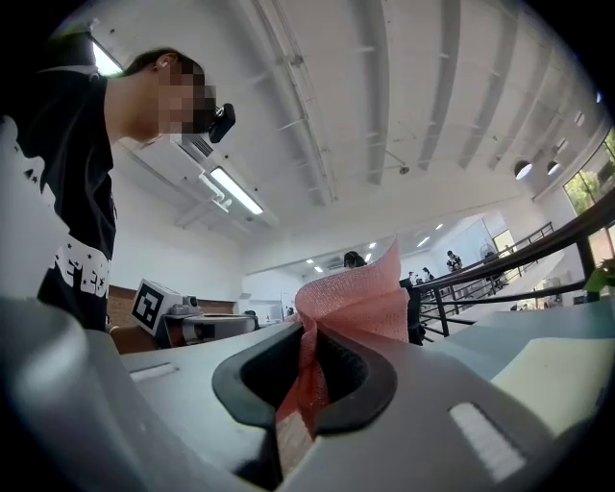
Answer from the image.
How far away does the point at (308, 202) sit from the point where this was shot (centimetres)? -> 371.4cm
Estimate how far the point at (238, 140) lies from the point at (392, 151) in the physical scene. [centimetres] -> 318.0cm
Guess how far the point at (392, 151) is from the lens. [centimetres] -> 264.4cm
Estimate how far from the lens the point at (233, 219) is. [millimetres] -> 3329mm
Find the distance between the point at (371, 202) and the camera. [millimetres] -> 3491mm
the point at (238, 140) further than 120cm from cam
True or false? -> True
